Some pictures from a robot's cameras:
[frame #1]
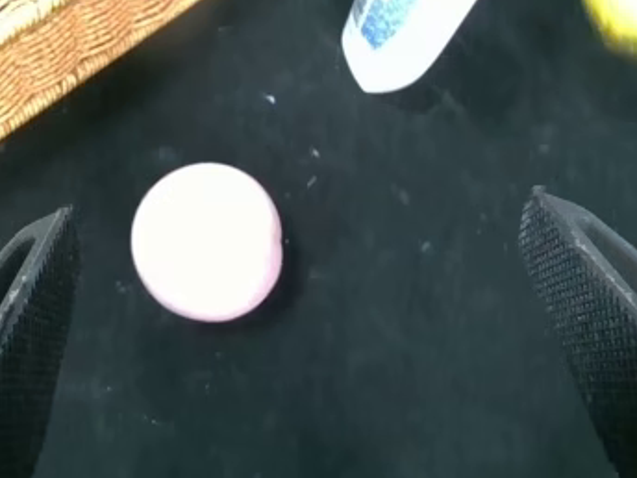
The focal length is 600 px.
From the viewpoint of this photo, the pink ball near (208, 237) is 25 cm away.
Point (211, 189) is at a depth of 25 cm.
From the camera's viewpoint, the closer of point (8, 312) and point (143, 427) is point (8, 312).
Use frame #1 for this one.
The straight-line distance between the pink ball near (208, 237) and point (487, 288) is 14 cm.
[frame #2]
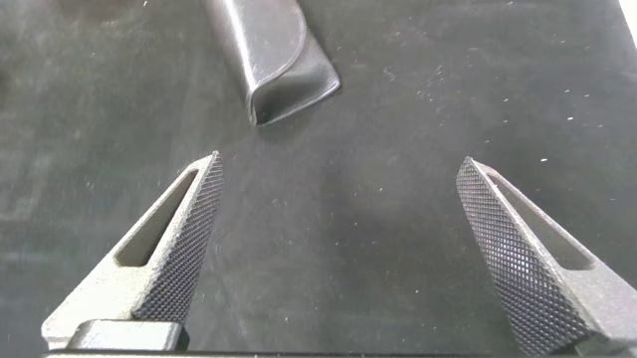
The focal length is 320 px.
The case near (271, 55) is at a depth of 21 cm.
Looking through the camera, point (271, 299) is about 19 cm away.
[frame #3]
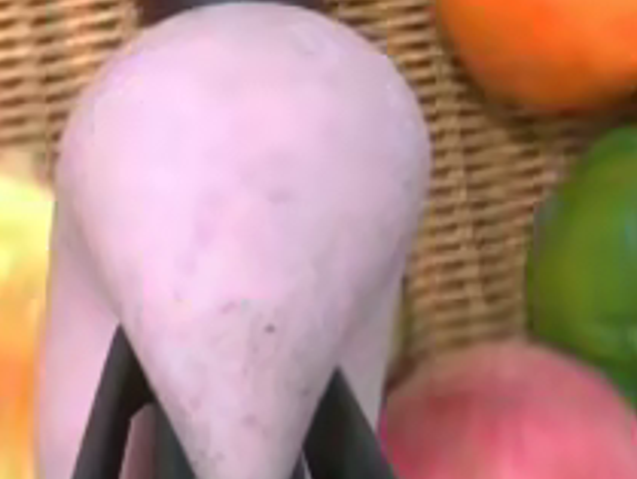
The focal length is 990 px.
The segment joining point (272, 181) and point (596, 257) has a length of 15 cm.
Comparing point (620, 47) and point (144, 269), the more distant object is point (620, 47).
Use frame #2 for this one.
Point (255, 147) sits 22 cm from the camera.
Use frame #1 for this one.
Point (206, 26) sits 32 cm from the camera.
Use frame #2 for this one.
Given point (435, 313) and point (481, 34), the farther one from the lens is point (481, 34).
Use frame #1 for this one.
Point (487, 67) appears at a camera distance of 35 cm.
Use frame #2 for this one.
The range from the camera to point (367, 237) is 20 cm.
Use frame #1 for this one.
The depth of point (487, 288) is 31 cm.
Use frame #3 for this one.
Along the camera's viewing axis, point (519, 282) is 29 cm out.
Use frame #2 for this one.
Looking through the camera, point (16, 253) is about 19 cm away.
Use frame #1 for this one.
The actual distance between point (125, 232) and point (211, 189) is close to 6 cm.
